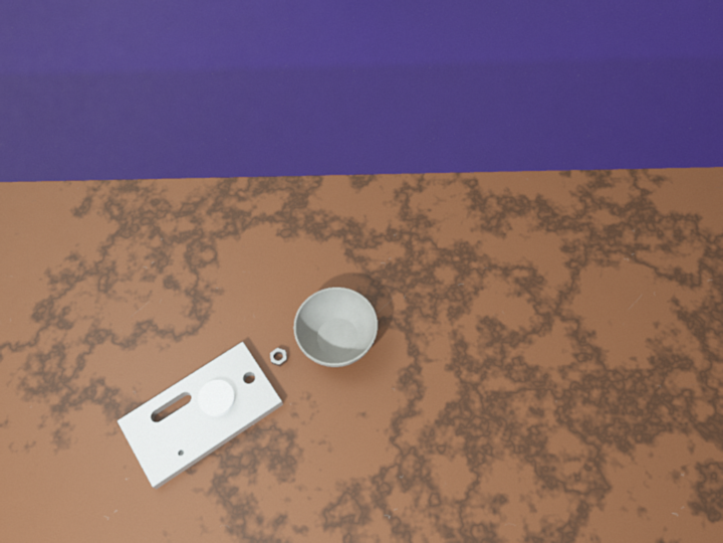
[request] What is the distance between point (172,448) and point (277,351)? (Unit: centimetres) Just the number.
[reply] 14.3
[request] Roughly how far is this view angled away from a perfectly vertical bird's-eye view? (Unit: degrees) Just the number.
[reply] 27
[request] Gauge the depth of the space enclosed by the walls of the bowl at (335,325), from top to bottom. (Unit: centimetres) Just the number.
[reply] 3.2
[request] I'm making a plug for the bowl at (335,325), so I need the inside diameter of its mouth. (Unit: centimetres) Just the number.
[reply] 8.3
